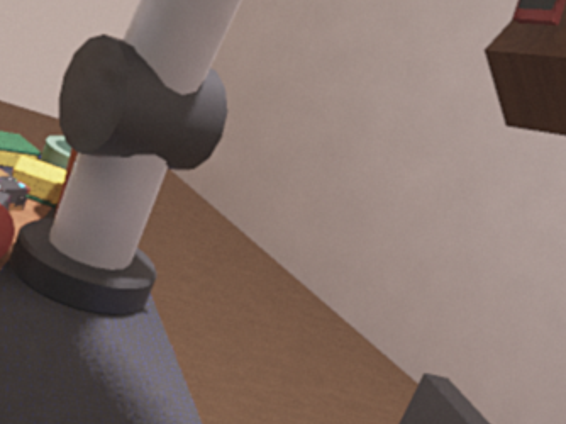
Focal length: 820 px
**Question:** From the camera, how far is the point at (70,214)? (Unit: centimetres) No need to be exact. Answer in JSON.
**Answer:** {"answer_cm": 76}

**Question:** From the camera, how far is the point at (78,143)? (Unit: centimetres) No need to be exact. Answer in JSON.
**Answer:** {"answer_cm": 73}

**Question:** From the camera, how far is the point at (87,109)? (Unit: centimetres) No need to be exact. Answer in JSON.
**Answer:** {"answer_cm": 72}

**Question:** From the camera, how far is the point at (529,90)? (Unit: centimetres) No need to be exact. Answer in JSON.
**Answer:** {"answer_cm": 48}

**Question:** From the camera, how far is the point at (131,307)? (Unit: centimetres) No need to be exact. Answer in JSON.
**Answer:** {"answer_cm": 78}

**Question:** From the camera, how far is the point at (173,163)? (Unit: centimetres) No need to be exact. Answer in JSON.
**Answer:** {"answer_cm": 77}

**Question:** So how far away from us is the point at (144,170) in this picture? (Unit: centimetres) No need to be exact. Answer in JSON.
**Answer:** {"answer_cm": 75}

